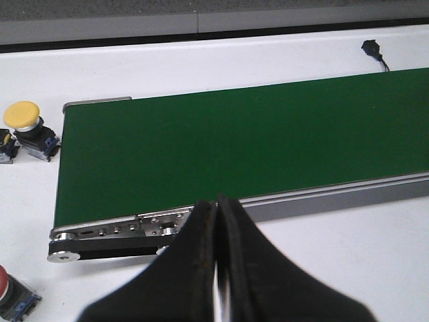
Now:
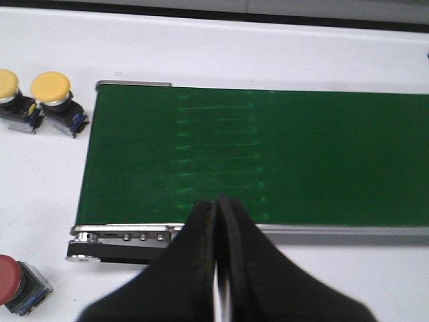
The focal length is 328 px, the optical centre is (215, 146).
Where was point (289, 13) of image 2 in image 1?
[235, 28]
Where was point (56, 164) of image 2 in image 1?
[35, 186]
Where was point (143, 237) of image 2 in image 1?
[116, 230]
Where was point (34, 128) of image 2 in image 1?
[11, 158]
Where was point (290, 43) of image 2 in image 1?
[239, 53]
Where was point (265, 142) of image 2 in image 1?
[220, 134]
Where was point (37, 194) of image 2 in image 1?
[19, 215]
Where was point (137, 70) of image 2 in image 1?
[103, 94]
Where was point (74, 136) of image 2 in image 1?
[49, 160]
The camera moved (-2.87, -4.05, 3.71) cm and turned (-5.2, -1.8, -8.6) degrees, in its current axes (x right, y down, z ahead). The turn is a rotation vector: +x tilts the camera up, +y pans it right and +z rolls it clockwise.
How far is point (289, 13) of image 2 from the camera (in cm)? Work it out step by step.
In image 1: (235, 28)
Lens distortion: small
Corrected for the turn = (235, 28) rotated by (5.2, 1.8, 8.6) degrees = (267, -2)
Shift in x = 267 − 289 = -22 px
Pixels from centre = 267 − 215 = 52 px
Depth = (focal length × move right − pixels from centre × move ahead) ÷ shift = (328 × (-2.87) − 52 × 3.71) ÷ (-22) = (-941.36 − 192.92) ÷ (-22) = -1134.28 ÷ (-22) = 51.6 cm
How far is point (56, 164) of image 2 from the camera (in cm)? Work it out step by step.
In image 1: (35, 186)
Lens distortion: small
Corrected for the turn = (35, 186) rotated by (5.2, 1.8, 8.6) degrees = (47, 130)
Shift in y = 130 − 164 = -34 px
Pixels from centre = 130 − 146 = -16 px
Depth = (focal length × move down − pixels from centre × move ahead) ÷ shift = (328 × (-4.05) − (-16) × 3.71) ÷ (-34) = (-1328.4 − (-59.36)) ÷ (-34) = -1269.04 ÷ (-34) = 37.3 cm
